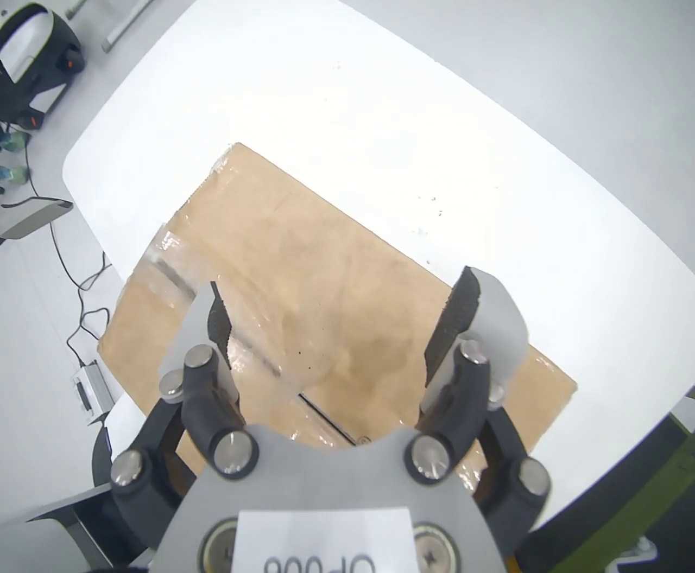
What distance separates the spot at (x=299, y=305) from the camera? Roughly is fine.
Around 8 inches
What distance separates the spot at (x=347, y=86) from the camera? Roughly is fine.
Around 15 inches
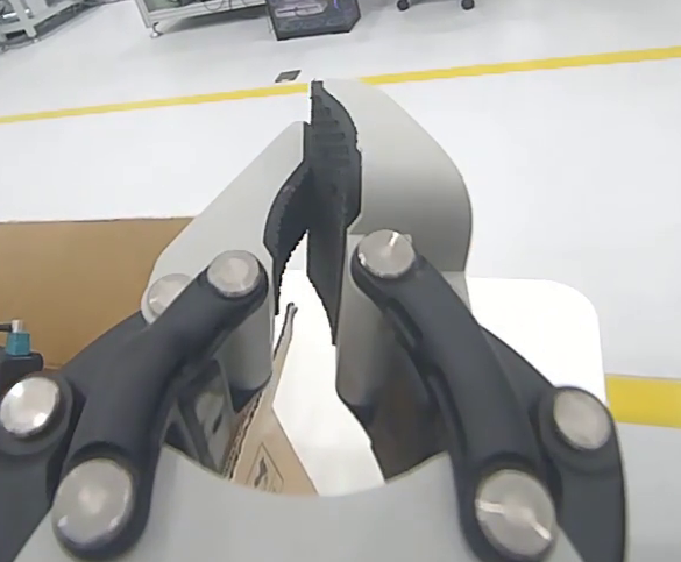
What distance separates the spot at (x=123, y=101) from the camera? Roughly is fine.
Around 112 inches
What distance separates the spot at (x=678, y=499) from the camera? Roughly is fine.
Around 41 inches
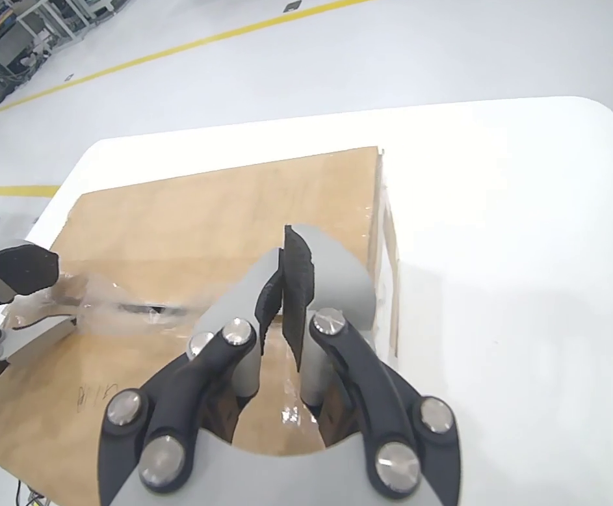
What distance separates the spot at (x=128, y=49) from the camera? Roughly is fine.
Around 107 inches
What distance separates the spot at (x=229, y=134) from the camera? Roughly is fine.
Around 22 inches
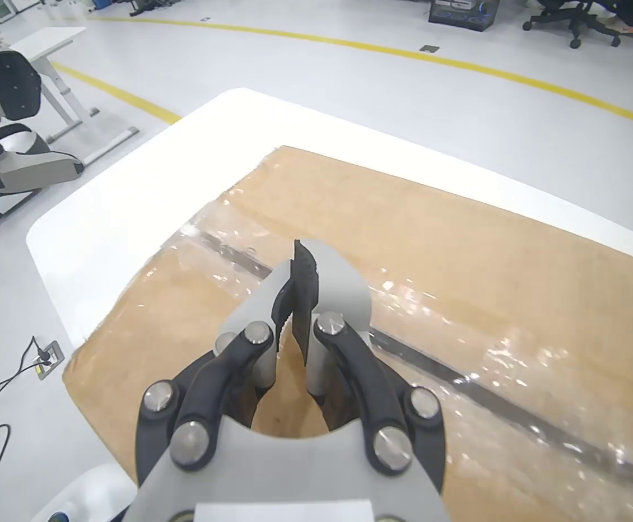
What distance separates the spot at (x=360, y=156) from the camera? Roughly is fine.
Around 18 inches
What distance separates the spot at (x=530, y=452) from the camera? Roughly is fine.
Around 4 inches
